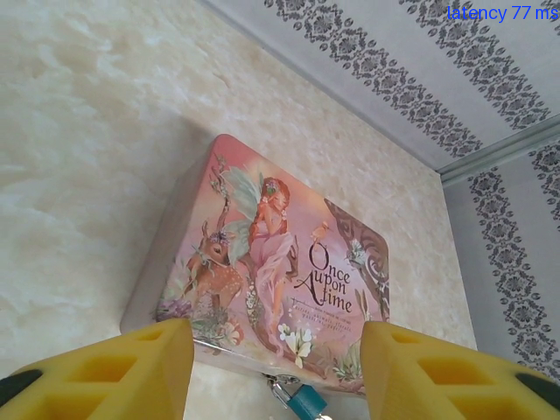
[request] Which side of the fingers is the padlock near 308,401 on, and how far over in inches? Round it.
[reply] right by 1
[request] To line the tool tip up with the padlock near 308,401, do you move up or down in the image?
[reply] down
